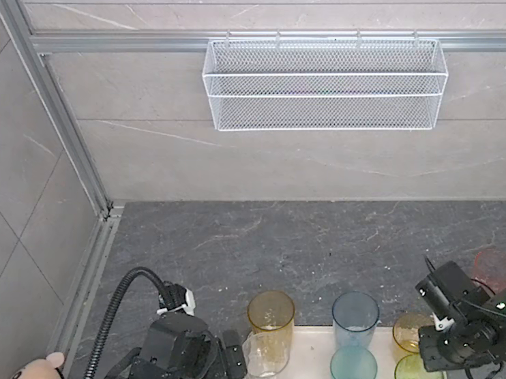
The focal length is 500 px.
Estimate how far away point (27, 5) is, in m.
0.901
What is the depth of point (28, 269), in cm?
98.4
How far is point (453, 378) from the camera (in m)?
0.941
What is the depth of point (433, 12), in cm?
91.3
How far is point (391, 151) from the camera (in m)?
1.168
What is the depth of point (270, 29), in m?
0.931
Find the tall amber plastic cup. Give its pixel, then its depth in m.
(271, 331), 0.860 m
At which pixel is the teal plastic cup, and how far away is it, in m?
(352, 367), 0.917 m
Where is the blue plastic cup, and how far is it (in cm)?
(356, 311), 90.3 cm
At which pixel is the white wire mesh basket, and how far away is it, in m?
(271, 93), 0.900 m
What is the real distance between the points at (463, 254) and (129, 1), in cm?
85.2
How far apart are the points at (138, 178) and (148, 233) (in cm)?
14.9
